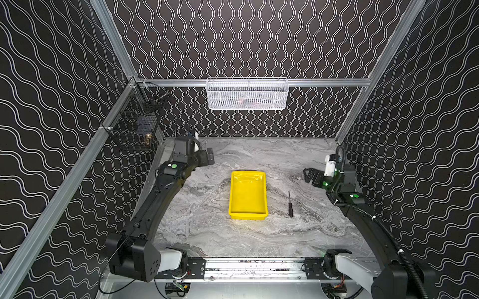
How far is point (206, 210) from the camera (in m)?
0.921
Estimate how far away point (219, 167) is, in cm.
109.0
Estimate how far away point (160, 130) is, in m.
1.194
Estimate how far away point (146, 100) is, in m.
1.010
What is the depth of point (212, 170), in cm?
107.2
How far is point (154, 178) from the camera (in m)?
1.042
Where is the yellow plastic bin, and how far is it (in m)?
(247, 200), 0.945 m
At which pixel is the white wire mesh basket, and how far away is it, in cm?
(249, 96), 131.5 cm
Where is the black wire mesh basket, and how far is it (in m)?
(134, 119), 0.961 m
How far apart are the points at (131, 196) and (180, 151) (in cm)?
54.1
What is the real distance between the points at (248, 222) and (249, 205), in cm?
7.9
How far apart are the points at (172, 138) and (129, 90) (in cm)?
43.6
